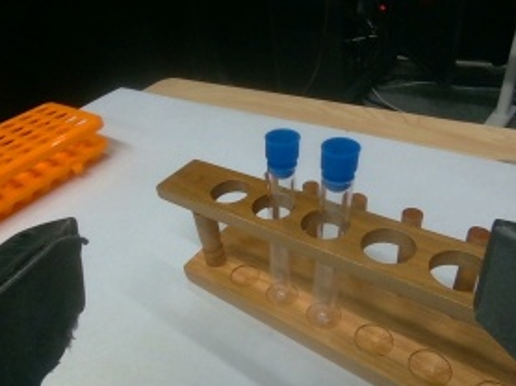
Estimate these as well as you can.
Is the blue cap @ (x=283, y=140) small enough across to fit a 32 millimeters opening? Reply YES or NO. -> YES
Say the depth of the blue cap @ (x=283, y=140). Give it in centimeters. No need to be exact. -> Approx. 18 centimeters
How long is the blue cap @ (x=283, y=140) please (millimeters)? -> Approx. 22 millimeters
